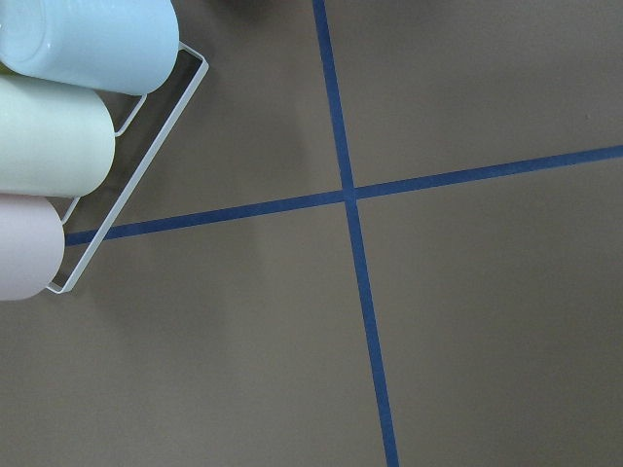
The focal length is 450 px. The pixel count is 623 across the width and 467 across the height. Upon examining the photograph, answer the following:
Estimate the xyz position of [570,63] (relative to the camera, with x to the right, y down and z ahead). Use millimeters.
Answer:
(219, -146, 381)

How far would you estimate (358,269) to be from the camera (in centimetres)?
38.5

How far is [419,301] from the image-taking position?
38.4 centimetres

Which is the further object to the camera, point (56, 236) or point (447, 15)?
point (447, 15)

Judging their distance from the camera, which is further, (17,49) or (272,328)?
(272,328)

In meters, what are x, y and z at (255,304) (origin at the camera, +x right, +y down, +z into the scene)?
(-0.048, 0.058, 0.386)

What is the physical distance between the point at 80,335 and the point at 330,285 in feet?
0.716

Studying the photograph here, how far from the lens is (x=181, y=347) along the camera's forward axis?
15.22 inches

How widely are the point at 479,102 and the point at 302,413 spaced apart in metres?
0.304

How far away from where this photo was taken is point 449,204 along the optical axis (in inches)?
15.09

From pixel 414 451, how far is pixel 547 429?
11.5 cm

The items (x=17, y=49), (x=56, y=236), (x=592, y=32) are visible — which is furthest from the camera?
(x=592, y=32)

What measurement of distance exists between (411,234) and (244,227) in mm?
141

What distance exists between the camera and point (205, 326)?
386 millimetres

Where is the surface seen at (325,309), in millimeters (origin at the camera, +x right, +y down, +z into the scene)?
(12, 63, 385)

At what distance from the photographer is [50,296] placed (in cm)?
38.7

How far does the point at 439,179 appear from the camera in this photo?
0.383 meters

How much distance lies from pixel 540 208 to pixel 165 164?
1.049ft

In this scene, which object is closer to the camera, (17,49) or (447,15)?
(17,49)

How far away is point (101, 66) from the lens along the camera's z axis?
258 mm

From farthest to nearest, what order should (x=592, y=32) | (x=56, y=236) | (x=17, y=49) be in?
(x=592, y=32), (x=56, y=236), (x=17, y=49)

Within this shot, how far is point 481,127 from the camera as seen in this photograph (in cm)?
38.2

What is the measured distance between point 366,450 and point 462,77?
0.327 meters
